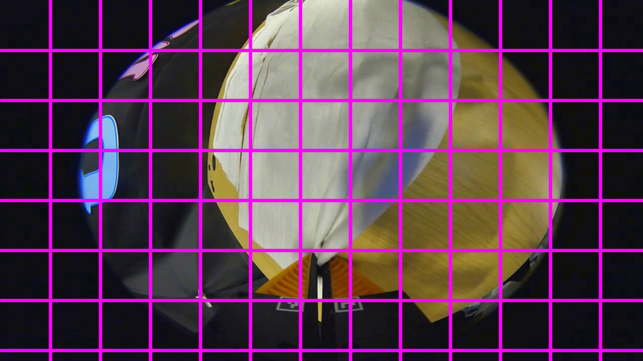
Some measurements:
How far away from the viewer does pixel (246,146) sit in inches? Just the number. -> 7.9
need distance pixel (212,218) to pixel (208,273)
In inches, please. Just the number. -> 9.9
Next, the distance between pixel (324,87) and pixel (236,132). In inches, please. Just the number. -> 7.6
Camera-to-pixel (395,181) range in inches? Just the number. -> 3.2
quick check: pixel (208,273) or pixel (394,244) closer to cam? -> pixel (394,244)
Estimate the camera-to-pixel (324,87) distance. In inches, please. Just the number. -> 4.0
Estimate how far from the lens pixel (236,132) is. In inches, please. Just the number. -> 9.0
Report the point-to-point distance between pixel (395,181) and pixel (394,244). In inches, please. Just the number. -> 1.8
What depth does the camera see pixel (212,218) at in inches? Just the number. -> 20.3
